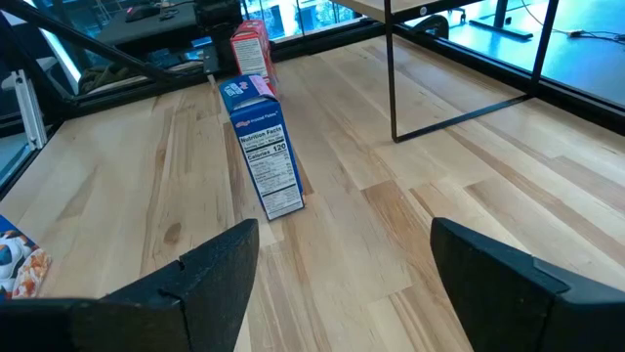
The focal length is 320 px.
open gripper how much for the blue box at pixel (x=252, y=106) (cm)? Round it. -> about 4 centimetres
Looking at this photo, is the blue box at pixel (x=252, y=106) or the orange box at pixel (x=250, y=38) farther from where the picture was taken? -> the orange box
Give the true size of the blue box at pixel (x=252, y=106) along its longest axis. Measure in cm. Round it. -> about 13 centimetres
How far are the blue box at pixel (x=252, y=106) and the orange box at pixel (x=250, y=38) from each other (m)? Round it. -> about 0.23 metres
